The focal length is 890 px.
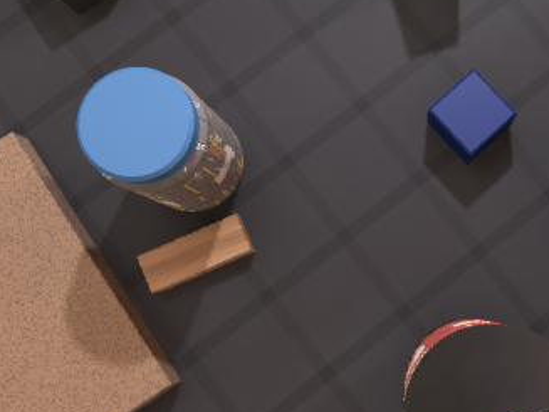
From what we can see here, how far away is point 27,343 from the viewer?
539 mm

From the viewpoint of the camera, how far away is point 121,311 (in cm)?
53.3

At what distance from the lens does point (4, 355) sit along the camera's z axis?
541mm

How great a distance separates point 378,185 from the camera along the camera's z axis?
54.3 centimetres

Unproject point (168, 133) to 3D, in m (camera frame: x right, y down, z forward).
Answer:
(-0.049, -0.034, 0.438)

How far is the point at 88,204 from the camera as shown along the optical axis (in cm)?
56.8

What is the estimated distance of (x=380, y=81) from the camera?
1.803 ft

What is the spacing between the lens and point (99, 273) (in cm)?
53.8

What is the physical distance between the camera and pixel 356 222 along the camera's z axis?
1.779 ft

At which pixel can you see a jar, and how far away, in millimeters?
(158, 140), 438 millimeters
